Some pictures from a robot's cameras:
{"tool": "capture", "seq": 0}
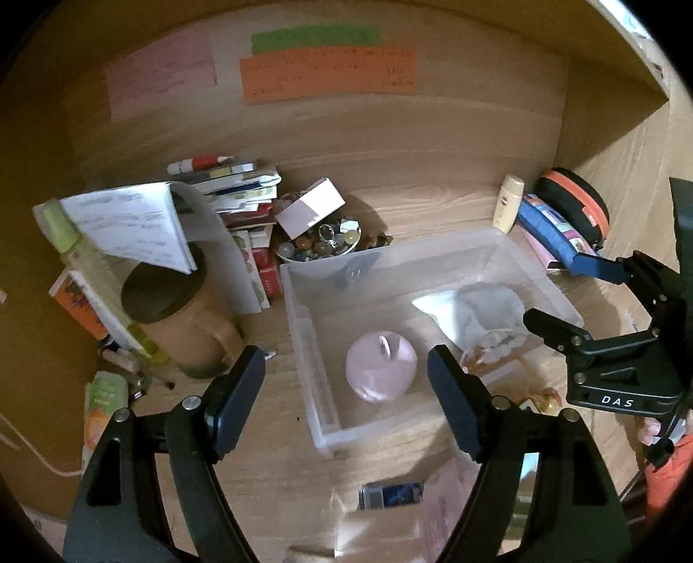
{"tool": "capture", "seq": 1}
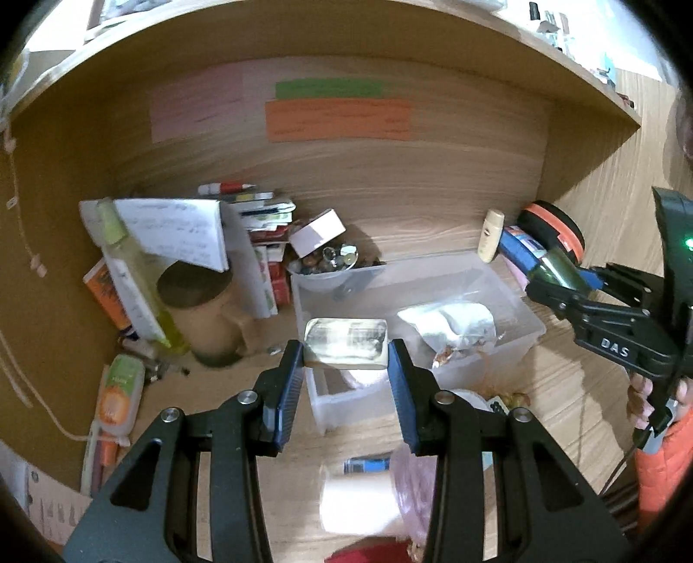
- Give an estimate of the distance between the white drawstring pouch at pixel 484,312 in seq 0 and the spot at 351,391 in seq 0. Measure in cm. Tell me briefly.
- About 14.8 cm, straight-line.
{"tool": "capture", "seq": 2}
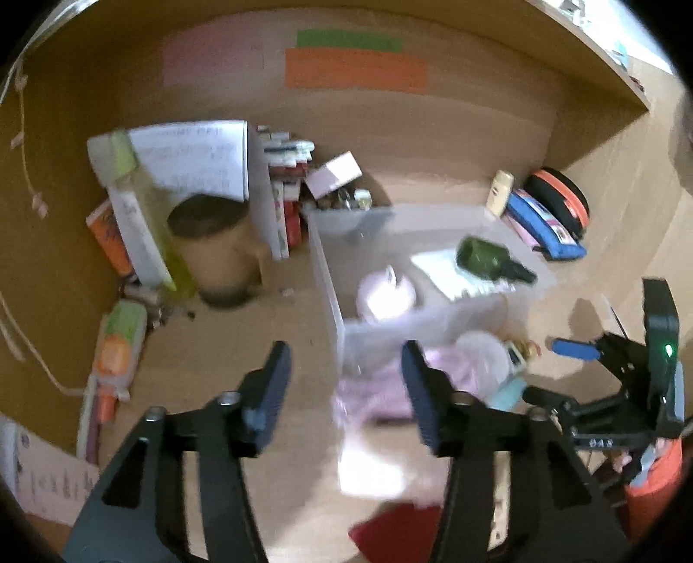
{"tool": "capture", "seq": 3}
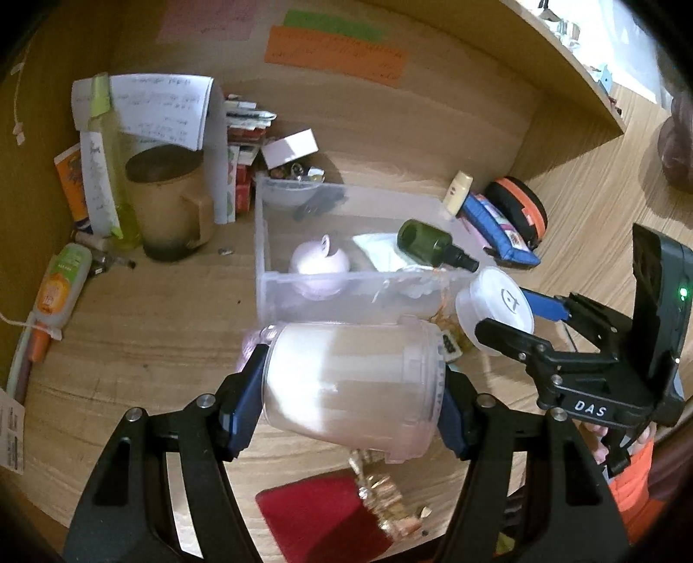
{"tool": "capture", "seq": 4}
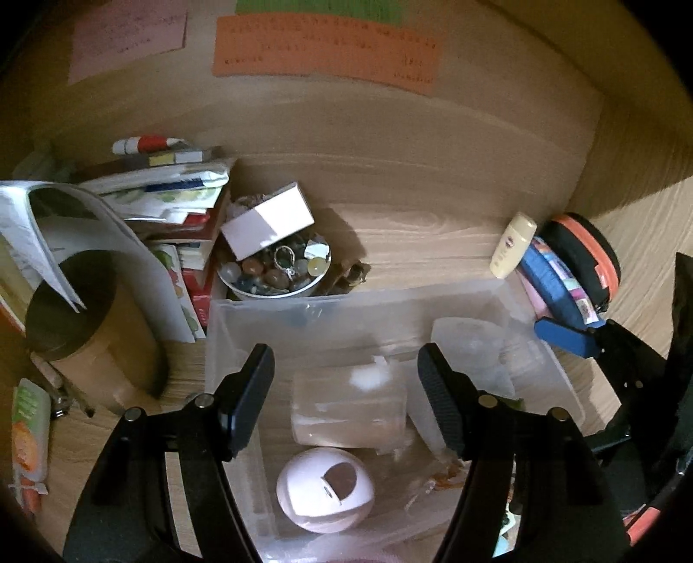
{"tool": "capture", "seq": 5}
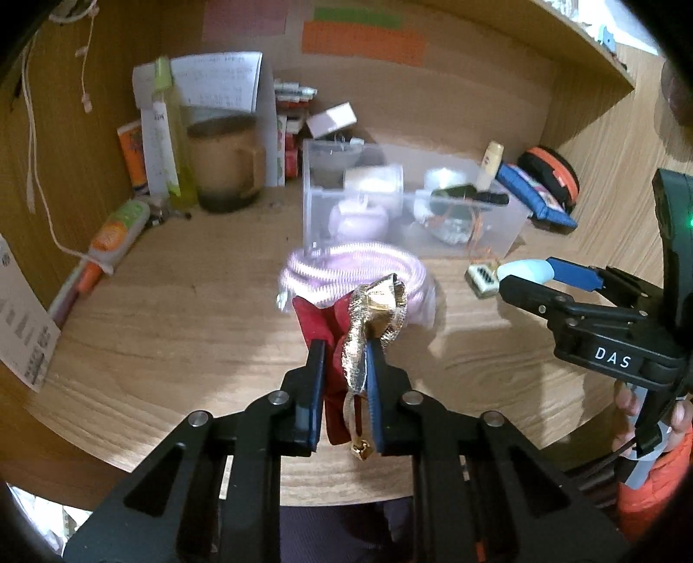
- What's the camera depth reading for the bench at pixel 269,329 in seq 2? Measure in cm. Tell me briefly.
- It's roughly 27.0 cm from the lens.
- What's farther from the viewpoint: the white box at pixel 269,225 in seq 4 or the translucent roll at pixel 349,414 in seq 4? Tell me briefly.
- The white box is the more distant one.
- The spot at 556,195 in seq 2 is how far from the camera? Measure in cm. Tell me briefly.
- Close to 35.3 cm.
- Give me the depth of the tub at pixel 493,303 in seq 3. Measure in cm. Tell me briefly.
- Its depth is about 16.2 cm.
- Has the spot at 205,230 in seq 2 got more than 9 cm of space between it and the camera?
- Yes
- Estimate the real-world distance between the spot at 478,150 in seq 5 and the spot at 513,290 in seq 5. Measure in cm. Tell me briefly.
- It's about 44.8 cm.
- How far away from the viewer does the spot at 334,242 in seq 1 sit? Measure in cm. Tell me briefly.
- Approximately 38.6 cm.
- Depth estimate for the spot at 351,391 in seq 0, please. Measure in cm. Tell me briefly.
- About 23.0 cm from the camera.
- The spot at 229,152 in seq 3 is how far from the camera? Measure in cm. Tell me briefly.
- The depth is 26.5 cm.
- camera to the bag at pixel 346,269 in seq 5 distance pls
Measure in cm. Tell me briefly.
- 21.5 cm.
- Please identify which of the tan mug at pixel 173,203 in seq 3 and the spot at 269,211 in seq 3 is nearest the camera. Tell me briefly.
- The tan mug at pixel 173,203 in seq 3 is in front.
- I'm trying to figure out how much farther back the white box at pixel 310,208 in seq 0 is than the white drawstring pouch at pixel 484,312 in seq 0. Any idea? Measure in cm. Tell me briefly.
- About 4.3 cm further away.
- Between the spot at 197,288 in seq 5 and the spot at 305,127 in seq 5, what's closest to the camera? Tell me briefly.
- Going with the spot at 197,288 in seq 5.
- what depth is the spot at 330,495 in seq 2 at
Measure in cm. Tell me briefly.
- It's roughly 15.6 cm from the lens.
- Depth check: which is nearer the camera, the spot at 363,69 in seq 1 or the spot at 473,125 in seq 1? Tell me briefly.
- The spot at 363,69 in seq 1 is nearer the lens.
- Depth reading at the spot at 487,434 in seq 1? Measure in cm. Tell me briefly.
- Roughly 6.3 cm.
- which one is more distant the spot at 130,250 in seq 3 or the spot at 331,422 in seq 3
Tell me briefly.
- I'd go with the spot at 130,250 in seq 3.
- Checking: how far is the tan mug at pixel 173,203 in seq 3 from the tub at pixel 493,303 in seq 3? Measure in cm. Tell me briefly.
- Roughly 28.4 cm in a straight line.
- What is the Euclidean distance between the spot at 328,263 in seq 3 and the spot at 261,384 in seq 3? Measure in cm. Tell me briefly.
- Somewhere around 16.7 cm.
